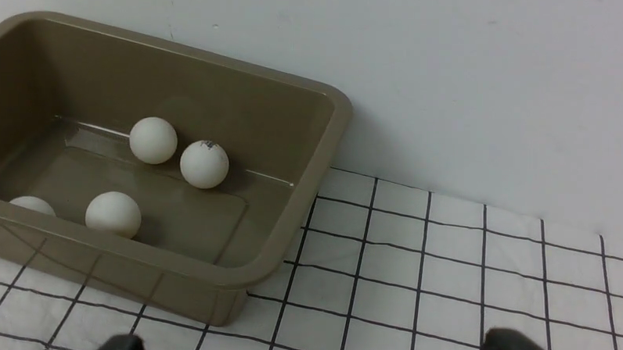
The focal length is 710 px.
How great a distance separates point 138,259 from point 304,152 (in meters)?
0.22

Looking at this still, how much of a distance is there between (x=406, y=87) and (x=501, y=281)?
0.17 m

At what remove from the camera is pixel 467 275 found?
0.56 metres

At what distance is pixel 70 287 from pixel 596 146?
41.5cm

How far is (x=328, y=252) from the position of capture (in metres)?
0.56

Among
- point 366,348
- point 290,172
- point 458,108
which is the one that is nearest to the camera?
point 366,348

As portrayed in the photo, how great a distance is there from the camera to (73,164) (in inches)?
23.95

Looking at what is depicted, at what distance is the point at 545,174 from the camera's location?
59.3cm

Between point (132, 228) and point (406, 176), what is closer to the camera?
point (132, 228)

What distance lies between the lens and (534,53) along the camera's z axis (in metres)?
0.53

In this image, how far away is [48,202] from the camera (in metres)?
0.57

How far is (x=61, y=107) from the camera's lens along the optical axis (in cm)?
65.0

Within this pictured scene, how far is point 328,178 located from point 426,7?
176 mm

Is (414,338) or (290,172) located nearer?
(414,338)

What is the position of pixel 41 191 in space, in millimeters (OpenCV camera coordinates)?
(-222, 13, 580)

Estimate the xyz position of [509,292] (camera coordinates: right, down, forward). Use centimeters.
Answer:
(15.4, 9.1, 55.3)

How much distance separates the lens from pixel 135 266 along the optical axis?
17.76 inches

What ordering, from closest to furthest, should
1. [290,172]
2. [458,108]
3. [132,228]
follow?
[132,228]
[458,108]
[290,172]

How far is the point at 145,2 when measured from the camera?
597 mm

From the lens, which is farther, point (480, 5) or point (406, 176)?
point (406, 176)

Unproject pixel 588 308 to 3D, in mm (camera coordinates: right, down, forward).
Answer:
(212, 103, 549)

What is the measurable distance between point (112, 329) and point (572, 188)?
1.255 ft

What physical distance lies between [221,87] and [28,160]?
178 millimetres
